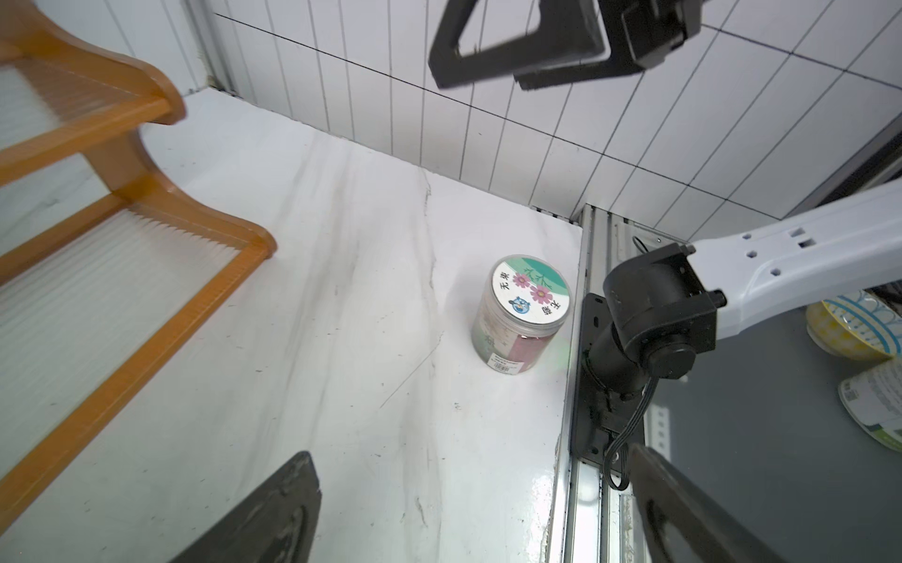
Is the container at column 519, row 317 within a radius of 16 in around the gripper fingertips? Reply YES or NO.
YES.
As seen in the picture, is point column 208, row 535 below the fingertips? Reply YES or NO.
YES.
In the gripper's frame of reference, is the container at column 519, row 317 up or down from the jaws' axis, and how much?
2.2 in down.
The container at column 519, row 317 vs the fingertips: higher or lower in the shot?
Higher.
